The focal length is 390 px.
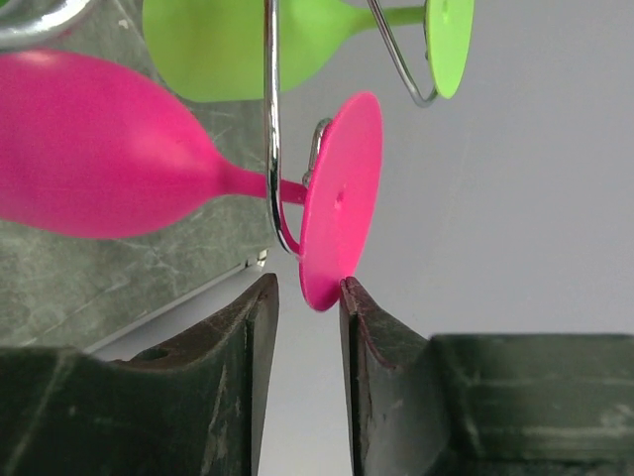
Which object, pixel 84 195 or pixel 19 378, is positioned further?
pixel 84 195

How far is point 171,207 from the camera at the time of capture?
0.521 feet

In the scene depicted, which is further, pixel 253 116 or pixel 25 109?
pixel 253 116

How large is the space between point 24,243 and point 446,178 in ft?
1.545

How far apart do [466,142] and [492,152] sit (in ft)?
0.112

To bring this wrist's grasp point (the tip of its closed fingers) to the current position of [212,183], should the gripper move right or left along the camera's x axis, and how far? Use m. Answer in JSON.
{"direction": "left", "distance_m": 0.042}

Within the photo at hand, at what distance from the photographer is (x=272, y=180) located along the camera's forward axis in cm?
10.9

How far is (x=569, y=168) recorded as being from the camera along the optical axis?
1.402ft

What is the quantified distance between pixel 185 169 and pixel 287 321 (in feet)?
1.564

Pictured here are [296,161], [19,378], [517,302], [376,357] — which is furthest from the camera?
[296,161]

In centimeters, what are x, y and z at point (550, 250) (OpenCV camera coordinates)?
(26.9, 1.8, 46.1)

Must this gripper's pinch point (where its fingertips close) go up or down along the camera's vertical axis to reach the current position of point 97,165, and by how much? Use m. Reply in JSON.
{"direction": "up", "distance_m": 0.042}

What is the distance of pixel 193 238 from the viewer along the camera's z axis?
0.545 m

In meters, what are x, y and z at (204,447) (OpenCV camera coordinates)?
(-0.020, 0.035, 0.064)

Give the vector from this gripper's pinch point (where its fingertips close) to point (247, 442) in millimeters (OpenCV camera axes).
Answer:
(-16, 33, -56)

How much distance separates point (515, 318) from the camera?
505mm

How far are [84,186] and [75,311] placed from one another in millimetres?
352

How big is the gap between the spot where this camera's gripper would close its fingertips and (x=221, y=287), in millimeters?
543

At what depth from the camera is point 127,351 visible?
0.508 meters

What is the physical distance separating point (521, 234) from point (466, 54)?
0.328 meters

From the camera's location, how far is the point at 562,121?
16.46 inches

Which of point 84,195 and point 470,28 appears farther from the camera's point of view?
point 470,28

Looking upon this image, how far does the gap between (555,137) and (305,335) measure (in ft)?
1.344

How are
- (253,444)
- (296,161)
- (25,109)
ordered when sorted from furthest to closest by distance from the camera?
(296,161)
(25,109)
(253,444)

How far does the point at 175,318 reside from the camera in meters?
0.576

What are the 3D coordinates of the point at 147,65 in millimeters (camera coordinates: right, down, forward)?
(-190, -181, 413)

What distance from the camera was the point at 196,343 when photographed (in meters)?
0.089
